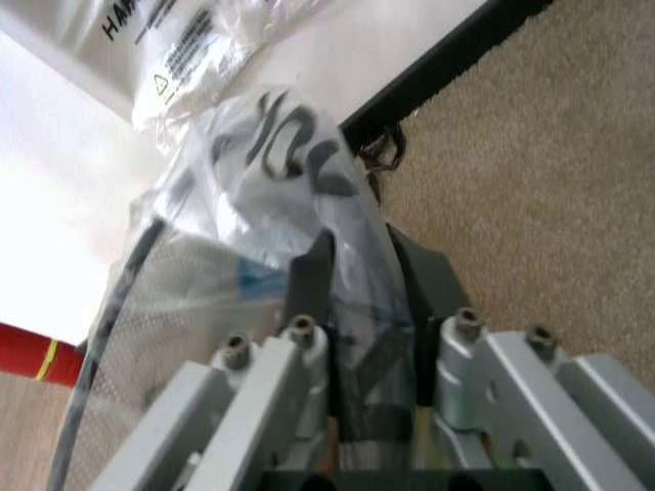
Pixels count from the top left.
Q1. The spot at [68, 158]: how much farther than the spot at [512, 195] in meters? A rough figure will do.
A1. ~0.13 meters

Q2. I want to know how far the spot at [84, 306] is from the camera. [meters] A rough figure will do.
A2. ~0.79 meters

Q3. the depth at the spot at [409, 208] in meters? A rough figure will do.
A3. ~0.43 meters

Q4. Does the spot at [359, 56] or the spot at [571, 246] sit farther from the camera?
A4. The spot at [359, 56]

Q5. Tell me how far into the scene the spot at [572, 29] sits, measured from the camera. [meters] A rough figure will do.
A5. ~0.37 meters

